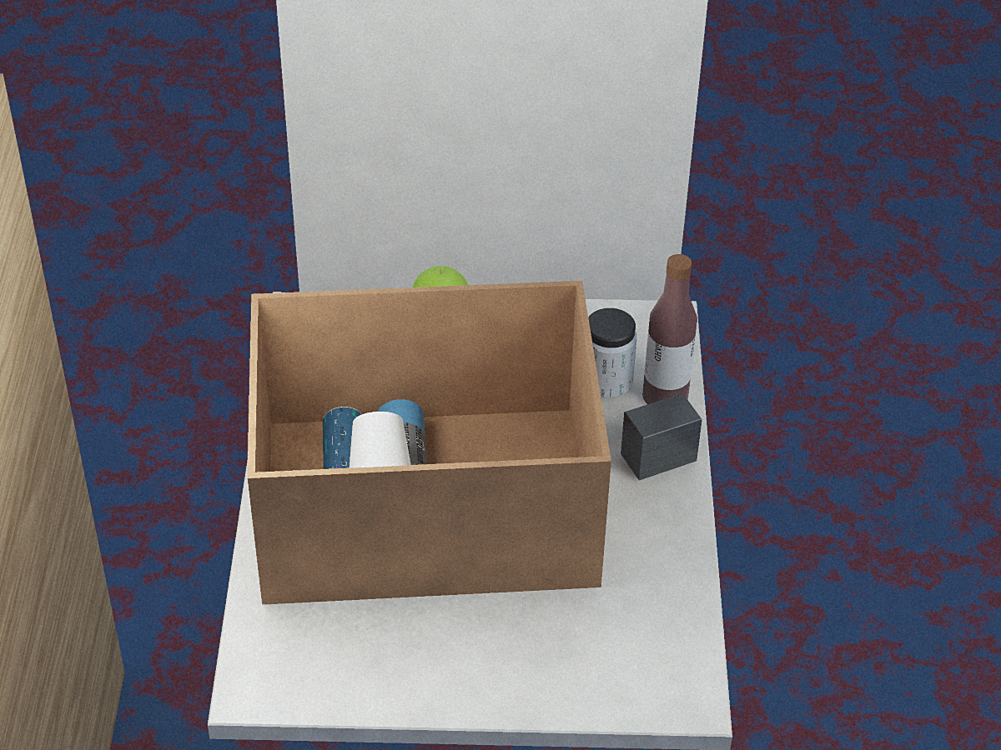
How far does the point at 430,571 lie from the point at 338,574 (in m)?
0.106

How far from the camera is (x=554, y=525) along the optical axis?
2200 mm

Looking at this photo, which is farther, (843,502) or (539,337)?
(843,502)

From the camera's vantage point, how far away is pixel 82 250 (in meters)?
4.061

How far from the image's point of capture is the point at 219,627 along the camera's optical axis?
3357 millimetres

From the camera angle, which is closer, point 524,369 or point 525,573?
point 525,573

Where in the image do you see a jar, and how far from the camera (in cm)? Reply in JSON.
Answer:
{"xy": [613, 349], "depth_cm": 244.9}

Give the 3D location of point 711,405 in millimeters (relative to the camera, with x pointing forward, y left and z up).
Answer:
(3761, -411, -59)

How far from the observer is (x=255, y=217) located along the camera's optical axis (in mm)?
4147

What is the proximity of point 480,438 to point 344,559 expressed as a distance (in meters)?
0.312

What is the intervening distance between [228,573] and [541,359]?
121.3 centimetres

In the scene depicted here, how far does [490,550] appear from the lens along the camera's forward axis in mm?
2223

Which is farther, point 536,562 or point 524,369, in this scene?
point 524,369

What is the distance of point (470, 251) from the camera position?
118.88 inches

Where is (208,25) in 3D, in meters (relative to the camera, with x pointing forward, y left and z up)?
(4.654, 0.705, 0.844)

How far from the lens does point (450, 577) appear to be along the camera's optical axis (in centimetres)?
225.1

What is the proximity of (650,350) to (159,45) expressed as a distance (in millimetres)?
2490

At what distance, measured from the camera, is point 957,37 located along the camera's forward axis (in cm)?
466.4
